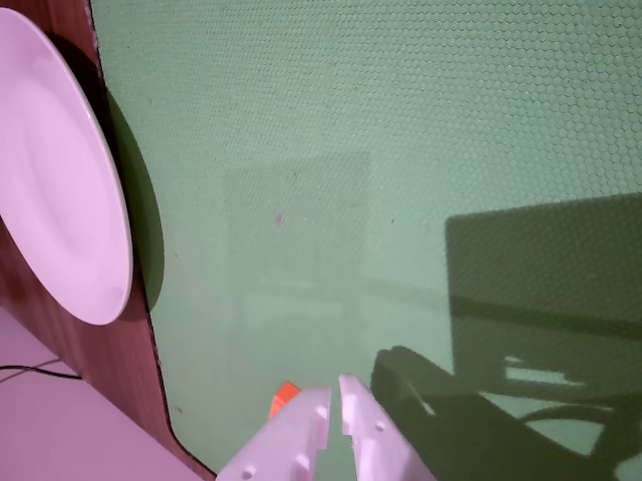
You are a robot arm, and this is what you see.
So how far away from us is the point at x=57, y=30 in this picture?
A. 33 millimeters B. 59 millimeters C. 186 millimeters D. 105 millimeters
C
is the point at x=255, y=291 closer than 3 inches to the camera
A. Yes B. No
B
